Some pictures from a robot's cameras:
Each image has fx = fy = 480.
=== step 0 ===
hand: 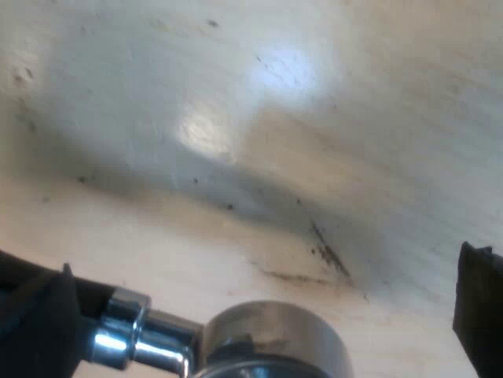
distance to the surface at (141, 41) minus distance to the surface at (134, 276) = -0.044 m
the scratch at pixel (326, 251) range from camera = 0.244 m
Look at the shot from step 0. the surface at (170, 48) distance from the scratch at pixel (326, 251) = 0.124 m
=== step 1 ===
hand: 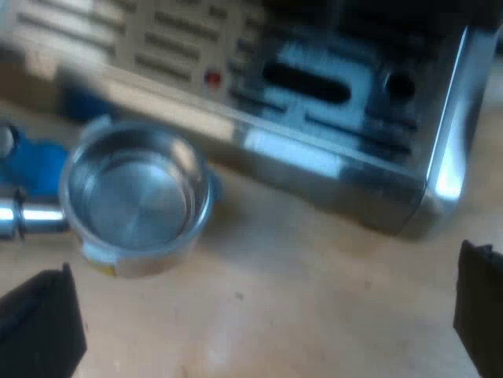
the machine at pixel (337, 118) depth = 0.290 m
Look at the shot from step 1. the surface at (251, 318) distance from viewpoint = 0.311 m
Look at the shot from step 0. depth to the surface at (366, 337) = 0.255 m
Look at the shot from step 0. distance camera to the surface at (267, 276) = 0.254 m
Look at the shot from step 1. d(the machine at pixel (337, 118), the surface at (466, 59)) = 0.093 m
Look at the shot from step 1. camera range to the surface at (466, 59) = 0.304 m
